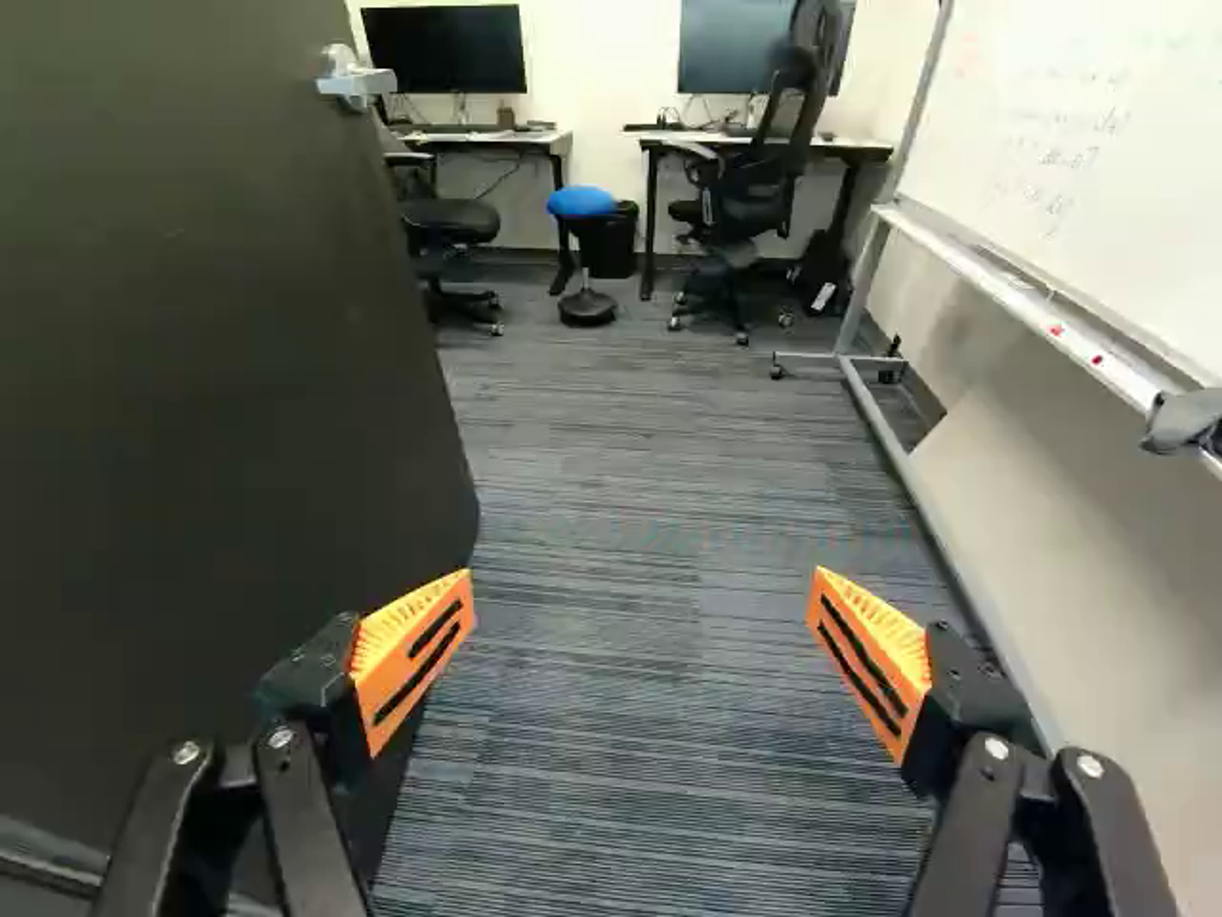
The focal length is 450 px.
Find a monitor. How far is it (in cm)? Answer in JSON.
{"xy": [443, 48], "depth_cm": 229.8}
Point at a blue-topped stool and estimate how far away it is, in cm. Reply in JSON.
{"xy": [592, 214], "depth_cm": 206.5}
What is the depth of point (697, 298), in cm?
269.4
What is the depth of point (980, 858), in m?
0.08
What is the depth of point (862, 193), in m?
2.53
